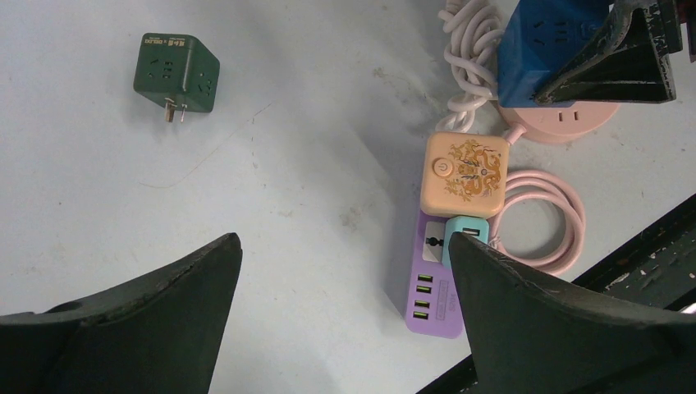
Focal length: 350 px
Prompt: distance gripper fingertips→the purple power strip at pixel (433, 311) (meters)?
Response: 0.180 meters

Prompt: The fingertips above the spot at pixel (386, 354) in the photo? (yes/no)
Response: yes

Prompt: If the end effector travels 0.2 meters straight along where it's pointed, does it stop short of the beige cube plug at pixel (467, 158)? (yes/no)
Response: no

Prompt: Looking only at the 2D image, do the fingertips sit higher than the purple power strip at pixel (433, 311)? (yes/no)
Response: yes

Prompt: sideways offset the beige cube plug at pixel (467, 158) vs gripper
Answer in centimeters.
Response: 8.5 centimeters right

